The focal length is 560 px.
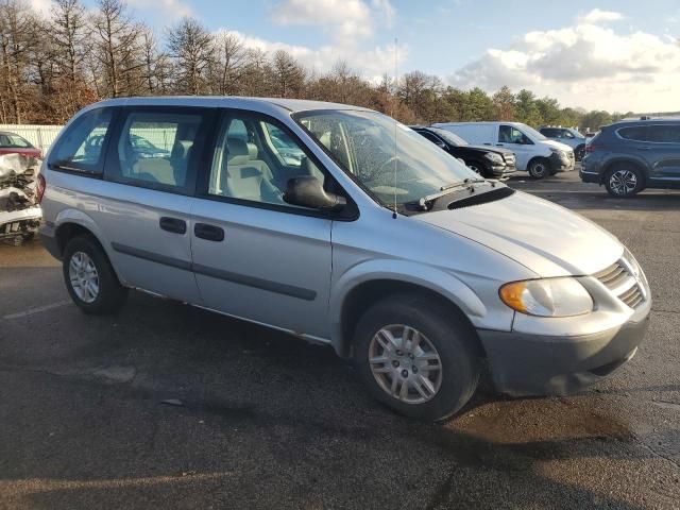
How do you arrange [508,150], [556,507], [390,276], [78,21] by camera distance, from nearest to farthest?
1. [556,507]
2. [390,276]
3. [508,150]
4. [78,21]

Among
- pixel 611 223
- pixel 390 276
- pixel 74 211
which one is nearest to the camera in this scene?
pixel 390 276

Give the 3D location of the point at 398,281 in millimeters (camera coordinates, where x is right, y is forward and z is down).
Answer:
(324, 3102, 143)

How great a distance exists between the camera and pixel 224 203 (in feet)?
12.3

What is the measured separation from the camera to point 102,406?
11.3 ft

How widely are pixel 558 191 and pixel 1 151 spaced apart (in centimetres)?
1606

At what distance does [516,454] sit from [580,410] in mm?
691

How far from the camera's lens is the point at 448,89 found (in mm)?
62406

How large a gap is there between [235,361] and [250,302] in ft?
1.94

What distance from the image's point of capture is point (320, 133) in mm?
3629

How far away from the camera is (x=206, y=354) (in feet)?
13.8

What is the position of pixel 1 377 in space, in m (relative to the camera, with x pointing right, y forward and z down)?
(-2.31, 3.85, 0.84)

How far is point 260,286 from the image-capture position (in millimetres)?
3629

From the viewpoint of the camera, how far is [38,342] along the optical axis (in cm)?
445

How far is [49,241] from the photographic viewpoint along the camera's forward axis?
16.5 feet

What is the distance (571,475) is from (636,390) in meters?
1.17

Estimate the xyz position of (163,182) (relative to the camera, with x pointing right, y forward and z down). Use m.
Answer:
(-1.29, 4.11, -0.53)

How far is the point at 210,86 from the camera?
42.7 meters

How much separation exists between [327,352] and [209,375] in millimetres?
896

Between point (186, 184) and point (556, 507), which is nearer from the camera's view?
point (556, 507)

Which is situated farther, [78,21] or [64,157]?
[78,21]

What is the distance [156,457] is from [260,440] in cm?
54

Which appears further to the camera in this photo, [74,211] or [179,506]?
[74,211]
